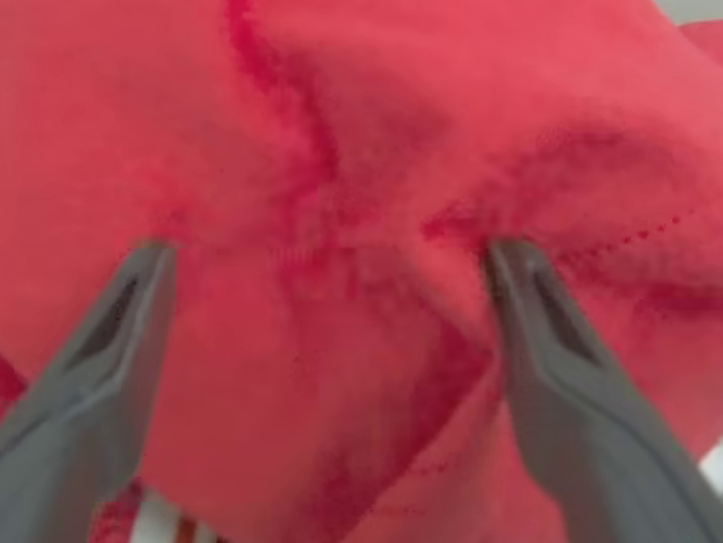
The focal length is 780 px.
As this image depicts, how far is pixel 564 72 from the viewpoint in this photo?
4.32 inches

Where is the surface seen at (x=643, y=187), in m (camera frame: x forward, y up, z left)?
(0.111, 0.012, -0.040)

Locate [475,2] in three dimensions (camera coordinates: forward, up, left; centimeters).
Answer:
(11.6, 4.1, -1.7)

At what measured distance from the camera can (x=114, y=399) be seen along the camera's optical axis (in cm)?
8.1

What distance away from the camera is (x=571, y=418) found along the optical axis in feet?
0.264

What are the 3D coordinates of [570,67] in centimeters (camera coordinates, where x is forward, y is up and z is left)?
(11.1, 2.9, -3.0)

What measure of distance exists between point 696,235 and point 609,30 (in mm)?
34

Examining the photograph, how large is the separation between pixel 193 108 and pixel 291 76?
1.5cm

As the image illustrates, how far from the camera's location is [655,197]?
0.366 feet

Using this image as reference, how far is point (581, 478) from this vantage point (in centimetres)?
7.8

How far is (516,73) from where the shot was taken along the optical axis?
4.22 inches

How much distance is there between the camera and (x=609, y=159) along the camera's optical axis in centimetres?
10.9

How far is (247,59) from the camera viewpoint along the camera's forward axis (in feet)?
0.365

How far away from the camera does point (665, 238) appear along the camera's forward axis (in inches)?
4.46
